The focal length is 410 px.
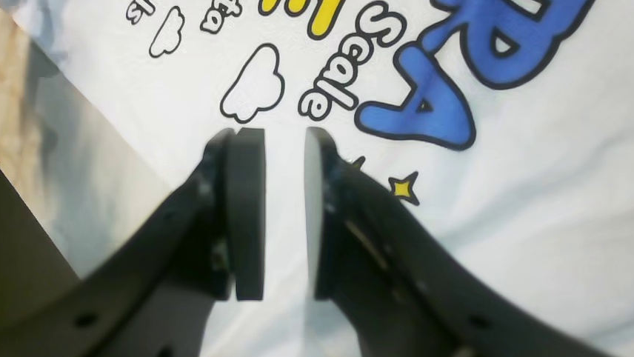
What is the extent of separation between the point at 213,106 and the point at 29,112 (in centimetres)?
23.9

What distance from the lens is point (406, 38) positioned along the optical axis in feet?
0.77

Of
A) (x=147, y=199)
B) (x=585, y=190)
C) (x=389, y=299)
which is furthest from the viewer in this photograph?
(x=147, y=199)

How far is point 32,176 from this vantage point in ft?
1.26

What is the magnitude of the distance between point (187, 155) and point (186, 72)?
6.5 cm

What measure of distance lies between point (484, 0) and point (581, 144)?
0.09m

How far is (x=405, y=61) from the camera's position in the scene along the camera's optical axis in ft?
0.76

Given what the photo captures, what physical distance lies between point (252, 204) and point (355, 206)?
2.5 centimetres

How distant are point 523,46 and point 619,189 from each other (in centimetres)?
8.0

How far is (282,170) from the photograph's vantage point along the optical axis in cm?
26.2

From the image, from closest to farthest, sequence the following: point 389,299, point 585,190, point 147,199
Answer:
point 389,299 < point 585,190 < point 147,199

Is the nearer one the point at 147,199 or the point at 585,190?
the point at 585,190

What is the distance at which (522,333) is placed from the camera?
0.184 feet

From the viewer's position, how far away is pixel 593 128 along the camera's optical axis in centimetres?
18.9

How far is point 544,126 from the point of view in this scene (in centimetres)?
19.8

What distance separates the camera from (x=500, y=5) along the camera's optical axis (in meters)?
0.21

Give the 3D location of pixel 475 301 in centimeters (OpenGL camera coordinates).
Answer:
(2.4, -1.9, -6.3)

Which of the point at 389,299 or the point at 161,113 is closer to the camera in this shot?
the point at 389,299

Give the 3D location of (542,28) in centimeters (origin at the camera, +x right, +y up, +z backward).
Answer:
(11.0, 7.4, -20.2)

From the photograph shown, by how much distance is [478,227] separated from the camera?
207 millimetres

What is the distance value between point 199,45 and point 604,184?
26.8cm

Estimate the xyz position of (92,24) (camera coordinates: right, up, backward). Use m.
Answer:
(-0.206, 0.142, -0.364)
